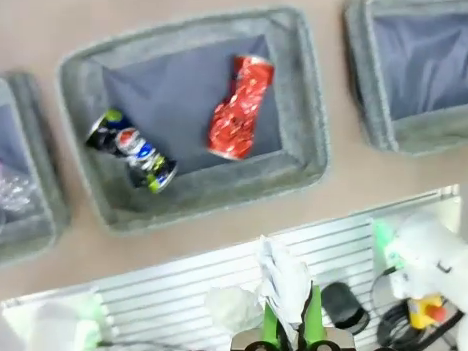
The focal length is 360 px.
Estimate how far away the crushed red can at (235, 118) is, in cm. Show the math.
Actual span ≈ 12.5 cm
Opposite edges: (224, 157), (255, 56)
Span in the image = √((255 − 224)² + (157 − 56)²) = 106 px
Distance from the camera = focal length × actual span / span in the image = 360 × 12.5 / 106 = 42.5 cm
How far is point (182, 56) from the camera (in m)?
0.406
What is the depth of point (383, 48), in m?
0.456
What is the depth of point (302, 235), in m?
0.720
